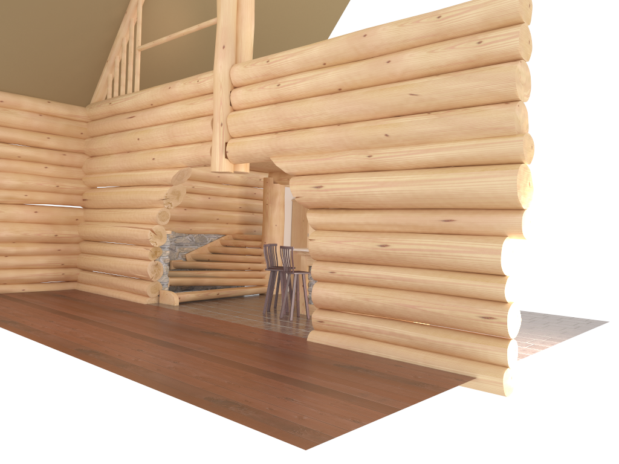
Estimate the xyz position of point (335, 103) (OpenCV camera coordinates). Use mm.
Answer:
(379, -1849, 7718)

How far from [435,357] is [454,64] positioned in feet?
11.9

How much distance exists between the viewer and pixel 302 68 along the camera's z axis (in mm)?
8347

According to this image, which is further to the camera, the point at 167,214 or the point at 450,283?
the point at 167,214

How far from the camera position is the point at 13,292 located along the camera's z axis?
11.9 meters

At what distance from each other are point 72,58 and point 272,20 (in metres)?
5.22

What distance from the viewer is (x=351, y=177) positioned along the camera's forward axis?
7508 mm

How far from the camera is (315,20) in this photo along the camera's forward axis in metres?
15.1

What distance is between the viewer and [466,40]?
256 inches

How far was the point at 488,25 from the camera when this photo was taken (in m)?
6.38

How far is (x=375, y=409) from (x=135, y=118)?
8.83 meters

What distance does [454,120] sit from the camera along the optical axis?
21.3ft

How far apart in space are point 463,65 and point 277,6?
8.89m

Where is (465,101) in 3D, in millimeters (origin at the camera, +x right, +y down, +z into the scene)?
(1884, -1584, 6490)

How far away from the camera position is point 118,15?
11900 mm

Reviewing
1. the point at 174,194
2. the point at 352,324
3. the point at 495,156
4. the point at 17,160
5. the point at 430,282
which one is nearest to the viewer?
the point at 495,156

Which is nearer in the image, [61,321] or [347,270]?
[347,270]

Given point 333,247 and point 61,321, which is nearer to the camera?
point 333,247

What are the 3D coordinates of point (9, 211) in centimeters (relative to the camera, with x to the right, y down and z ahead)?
(-659, -46, 1180)

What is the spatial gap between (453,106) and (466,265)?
198cm

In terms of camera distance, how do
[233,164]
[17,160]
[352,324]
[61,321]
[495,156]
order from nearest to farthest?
[495,156], [352,324], [61,321], [233,164], [17,160]

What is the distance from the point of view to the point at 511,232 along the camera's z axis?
20.1ft

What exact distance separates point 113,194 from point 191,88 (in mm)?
3381
